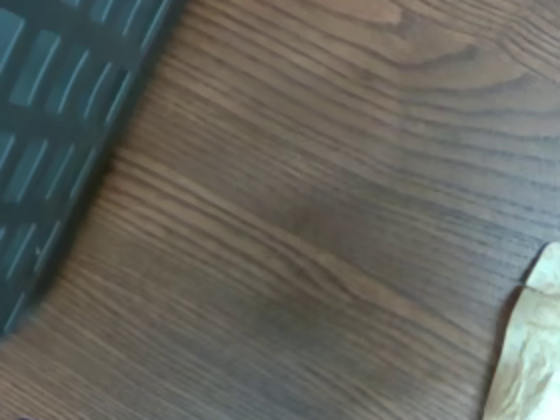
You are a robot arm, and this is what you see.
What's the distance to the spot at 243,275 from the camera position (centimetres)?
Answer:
33.2 cm.
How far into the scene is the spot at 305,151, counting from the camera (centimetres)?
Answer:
Its depth is about 32.6 cm.
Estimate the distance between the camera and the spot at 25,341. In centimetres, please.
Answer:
Depth: 35.8 cm.
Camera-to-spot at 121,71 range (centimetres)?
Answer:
I'd say 30.0 cm.
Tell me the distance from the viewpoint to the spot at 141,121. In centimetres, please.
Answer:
Its depth is about 34.4 cm.
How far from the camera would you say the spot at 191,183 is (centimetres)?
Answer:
About 33.9 cm.
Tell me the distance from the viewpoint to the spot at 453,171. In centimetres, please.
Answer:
The spot at 453,171 sits about 31.0 cm away.
